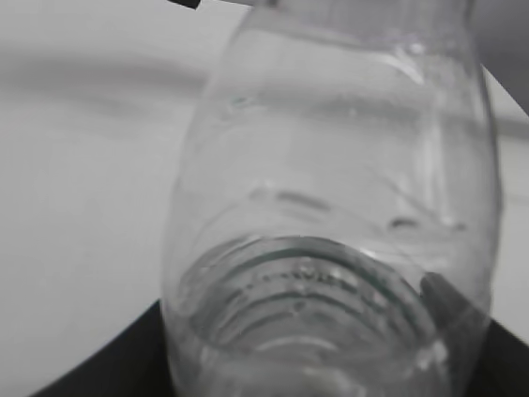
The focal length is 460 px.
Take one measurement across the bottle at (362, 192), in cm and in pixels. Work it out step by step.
True span ≈ 21.2 cm
Edge pixels: (173, 192), (499, 192)
Span in the image = 499 − 173 = 326 px
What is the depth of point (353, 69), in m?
0.455
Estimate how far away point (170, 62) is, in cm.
41.9
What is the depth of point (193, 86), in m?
0.382
